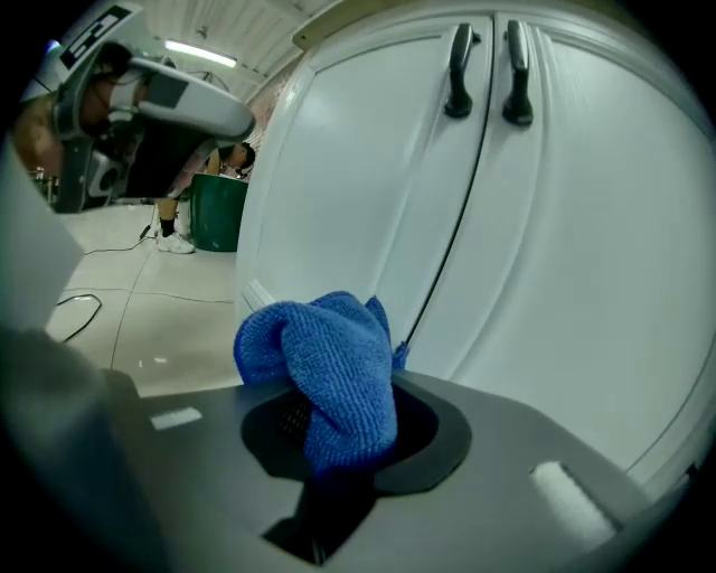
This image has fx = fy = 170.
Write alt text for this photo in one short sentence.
A gripper holds a blue cloth in front of white cabinet doors with black handles.

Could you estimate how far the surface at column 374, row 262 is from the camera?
114 mm

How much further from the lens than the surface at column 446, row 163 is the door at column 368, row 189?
36 mm

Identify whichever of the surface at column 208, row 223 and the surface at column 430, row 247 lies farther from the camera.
The surface at column 208, row 223

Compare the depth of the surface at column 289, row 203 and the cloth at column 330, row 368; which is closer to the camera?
The cloth at column 330, row 368

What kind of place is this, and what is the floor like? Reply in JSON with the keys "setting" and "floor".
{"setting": "indoor room with strip lighting", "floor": "pale, shiny tiles"}

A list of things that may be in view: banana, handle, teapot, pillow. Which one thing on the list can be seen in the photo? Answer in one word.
Handle

